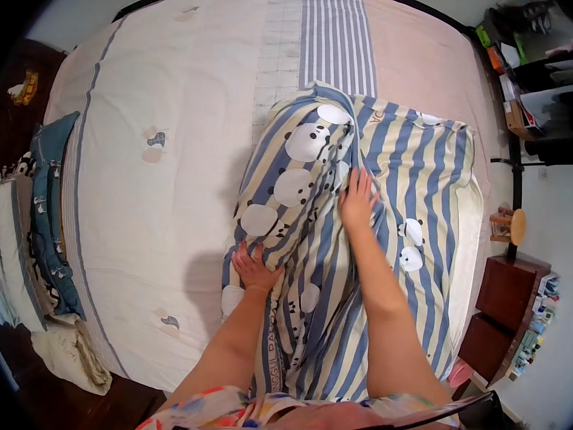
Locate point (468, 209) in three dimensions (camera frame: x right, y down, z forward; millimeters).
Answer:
(651, -26, 590)

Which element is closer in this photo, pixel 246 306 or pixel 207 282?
pixel 246 306

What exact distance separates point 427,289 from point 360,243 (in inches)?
14.39

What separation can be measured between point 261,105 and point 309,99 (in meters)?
0.179

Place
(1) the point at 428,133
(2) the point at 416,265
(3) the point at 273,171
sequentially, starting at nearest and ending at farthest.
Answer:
1. (3) the point at 273,171
2. (1) the point at 428,133
3. (2) the point at 416,265

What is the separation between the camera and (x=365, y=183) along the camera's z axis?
0.553 meters

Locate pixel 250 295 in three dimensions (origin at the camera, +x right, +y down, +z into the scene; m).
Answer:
(-0.095, 0.206, 0.536)

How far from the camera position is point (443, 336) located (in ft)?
1.972

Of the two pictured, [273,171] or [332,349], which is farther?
[332,349]

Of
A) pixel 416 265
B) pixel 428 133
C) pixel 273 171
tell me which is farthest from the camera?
pixel 416 265

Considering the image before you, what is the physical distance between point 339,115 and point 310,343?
629 mm

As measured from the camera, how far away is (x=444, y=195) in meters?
0.581

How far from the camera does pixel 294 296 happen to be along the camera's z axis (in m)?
0.583

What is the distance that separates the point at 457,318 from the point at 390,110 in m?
0.839

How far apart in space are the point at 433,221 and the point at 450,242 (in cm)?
11.2

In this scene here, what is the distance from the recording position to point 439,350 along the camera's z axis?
0.608 meters

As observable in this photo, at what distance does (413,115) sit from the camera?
56.7cm

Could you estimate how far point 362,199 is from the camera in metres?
0.532

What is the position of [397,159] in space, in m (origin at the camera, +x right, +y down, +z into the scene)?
(0.323, -0.166, 0.575)

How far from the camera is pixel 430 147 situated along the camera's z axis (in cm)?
56.2

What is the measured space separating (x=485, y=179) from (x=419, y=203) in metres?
0.414

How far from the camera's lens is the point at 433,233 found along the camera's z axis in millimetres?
582

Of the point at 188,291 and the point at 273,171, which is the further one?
the point at 188,291
